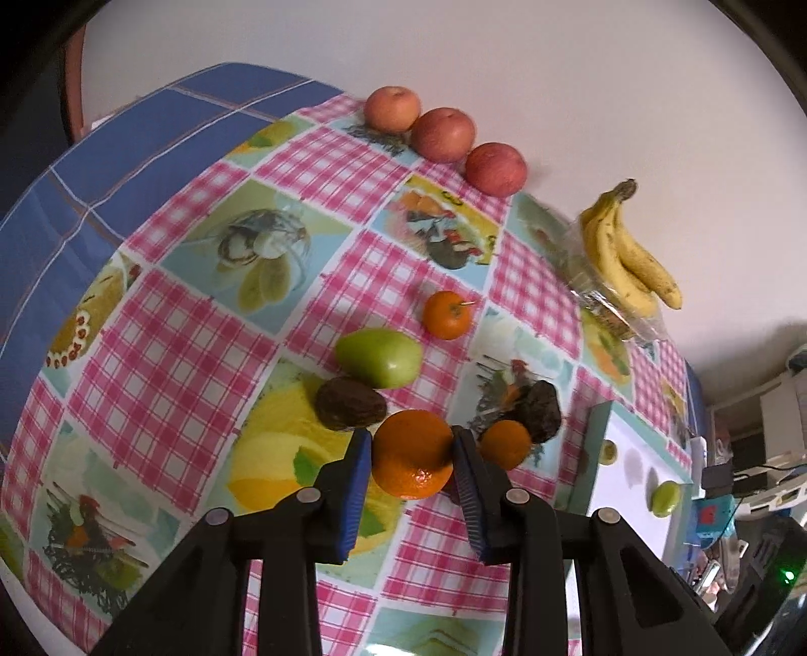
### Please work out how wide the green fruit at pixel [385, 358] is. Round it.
4 cm

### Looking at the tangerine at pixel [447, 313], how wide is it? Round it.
4 cm

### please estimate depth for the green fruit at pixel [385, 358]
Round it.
18 cm

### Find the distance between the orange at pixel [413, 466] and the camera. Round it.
11 cm

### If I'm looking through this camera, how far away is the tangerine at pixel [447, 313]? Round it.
21 cm

